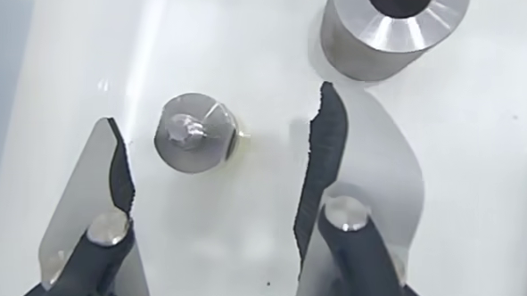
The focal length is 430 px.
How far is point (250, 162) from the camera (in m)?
0.17
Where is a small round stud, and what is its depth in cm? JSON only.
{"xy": [194, 132], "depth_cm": 12.6}
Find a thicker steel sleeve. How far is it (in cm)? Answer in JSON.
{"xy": [398, 4], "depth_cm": 12.0}
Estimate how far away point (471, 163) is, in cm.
15.9
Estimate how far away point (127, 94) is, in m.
0.18
